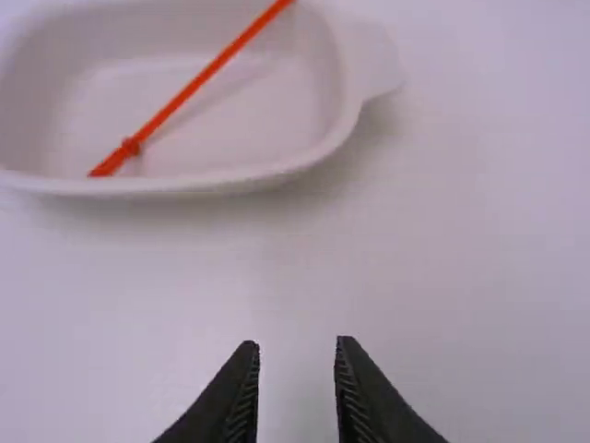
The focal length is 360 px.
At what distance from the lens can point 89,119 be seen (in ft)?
0.728

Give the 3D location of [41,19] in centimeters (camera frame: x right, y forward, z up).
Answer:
(-14.8, 20.7, 11.9)

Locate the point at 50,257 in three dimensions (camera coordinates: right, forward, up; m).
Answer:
(-0.126, 0.184, -0.016)

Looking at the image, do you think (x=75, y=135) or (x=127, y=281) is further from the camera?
(x=75, y=135)

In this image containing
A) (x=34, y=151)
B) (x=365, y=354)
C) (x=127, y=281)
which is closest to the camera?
(x=365, y=354)

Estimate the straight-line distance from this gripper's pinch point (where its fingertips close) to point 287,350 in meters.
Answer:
0.070

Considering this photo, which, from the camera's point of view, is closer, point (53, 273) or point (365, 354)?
point (365, 354)

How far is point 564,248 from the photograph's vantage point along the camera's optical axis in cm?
18.3

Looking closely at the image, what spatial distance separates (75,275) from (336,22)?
194 mm

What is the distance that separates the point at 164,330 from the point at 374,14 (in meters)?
0.261

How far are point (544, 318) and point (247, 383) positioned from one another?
157 mm

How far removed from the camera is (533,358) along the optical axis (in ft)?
0.522

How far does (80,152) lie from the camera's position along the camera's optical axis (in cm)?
21.0

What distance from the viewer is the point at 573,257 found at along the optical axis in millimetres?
180

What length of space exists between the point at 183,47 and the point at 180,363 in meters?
0.197

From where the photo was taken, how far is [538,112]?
0.224 m

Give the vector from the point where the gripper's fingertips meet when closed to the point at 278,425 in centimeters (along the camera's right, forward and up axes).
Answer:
(-0.8, 5.4, -4.7)

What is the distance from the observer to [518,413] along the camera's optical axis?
0.149 meters

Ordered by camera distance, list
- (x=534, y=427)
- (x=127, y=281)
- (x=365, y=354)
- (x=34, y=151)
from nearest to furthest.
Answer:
(x=365, y=354)
(x=534, y=427)
(x=127, y=281)
(x=34, y=151)

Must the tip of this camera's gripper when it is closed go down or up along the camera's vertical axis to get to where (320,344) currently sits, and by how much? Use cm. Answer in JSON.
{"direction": "down", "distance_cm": 1.9}

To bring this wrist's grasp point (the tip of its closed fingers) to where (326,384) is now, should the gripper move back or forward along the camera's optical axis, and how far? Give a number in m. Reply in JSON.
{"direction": "forward", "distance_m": 0.061}

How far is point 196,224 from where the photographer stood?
0.624 ft

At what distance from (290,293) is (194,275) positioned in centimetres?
4.9

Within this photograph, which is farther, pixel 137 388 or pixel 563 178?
pixel 563 178

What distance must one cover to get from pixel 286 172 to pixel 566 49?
237mm

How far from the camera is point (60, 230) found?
19.1 cm

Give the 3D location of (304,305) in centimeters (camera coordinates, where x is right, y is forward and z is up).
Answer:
(0.4, 17.1, -3.7)
